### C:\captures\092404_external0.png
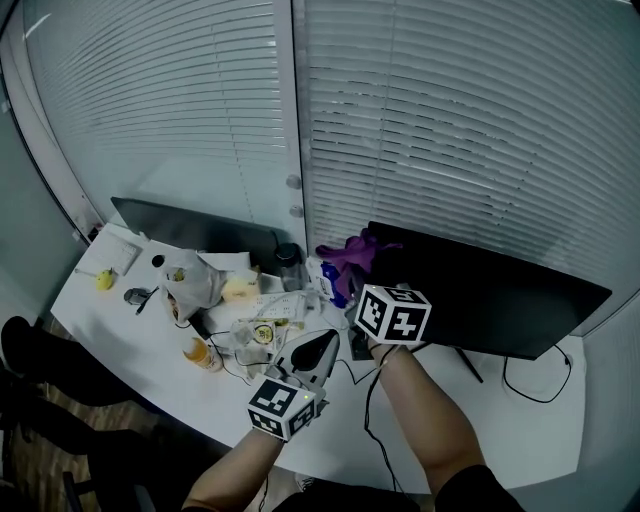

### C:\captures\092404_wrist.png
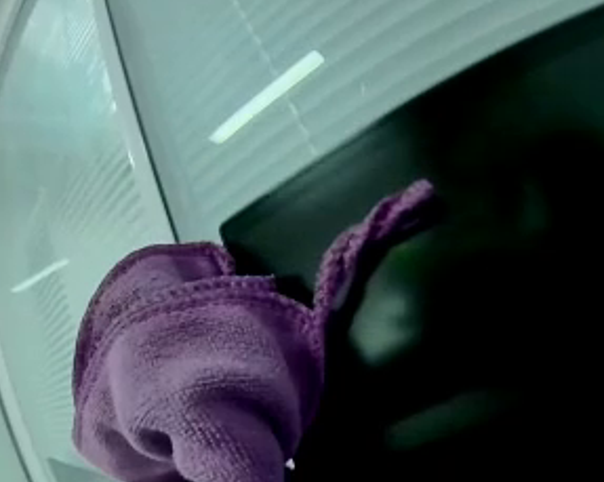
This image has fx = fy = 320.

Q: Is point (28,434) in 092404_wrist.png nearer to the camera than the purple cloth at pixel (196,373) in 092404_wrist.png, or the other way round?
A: The purple cloth at pixel (196,373) in 092404_wrist.png
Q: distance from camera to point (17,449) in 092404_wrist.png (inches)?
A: 47.7 inches
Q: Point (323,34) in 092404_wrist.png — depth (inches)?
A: 10.1 inches
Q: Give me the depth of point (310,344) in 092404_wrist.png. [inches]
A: 3.8 inches
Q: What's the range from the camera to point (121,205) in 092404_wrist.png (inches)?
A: 15.1 inches
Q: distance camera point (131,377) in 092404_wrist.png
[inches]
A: 3.0 inches
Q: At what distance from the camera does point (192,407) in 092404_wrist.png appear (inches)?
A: 2.8 inches
